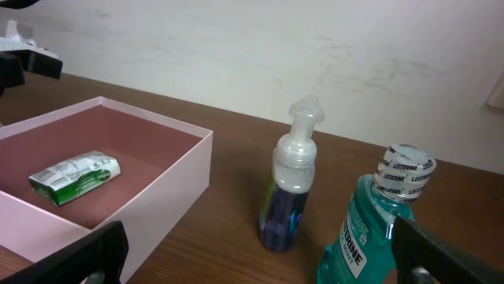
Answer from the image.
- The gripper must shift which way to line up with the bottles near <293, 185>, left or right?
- Should be right.
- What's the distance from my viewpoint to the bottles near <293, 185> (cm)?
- The camera is 25.1 centimetres from the bottles near <293, 185>.
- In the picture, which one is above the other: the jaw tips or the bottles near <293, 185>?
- The bottles near <293, 185> appears above the jaw tips in the picture.
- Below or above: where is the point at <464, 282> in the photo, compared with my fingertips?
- In the photo, the point at <464, 282> is below the fingertips.
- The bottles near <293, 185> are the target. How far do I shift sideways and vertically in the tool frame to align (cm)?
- The sideways and vertical offset from the gripper's axis to the bottles near <293, 185> is 4.2 centimetres right and 7.3 centimetres down.
